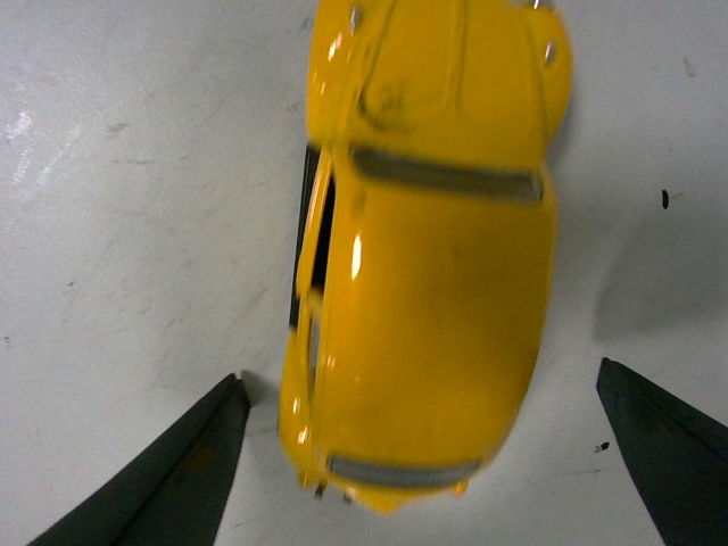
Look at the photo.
Question: Fingertips: closer than 0.09 m to the yellow car located at [438, 97]?
A) Yes B) No
Answer: A) Yes

